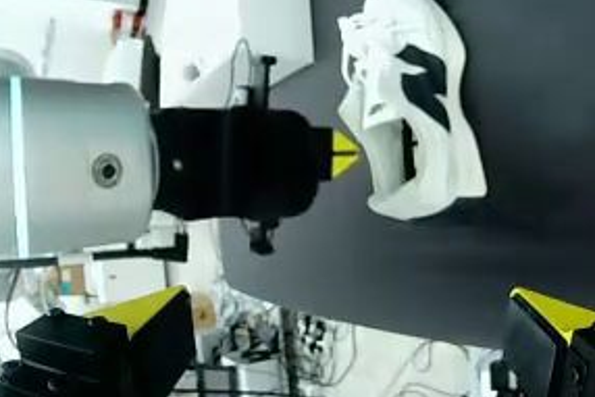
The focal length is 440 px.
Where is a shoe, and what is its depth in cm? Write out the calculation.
Pixel: (402, 57)
Edge pixels: (339, 108), (458, 89)
Span in the image = √((458 - 339)² + (108 - 89)²) = 121 px
Real span ≈ 13.1 cm
Depth = focal length · real span / span in the image = 440 · 13.1 / 121 = 47.6 cm
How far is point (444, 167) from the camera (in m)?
0.420
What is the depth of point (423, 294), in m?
0.504
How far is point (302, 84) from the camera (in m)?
0.718
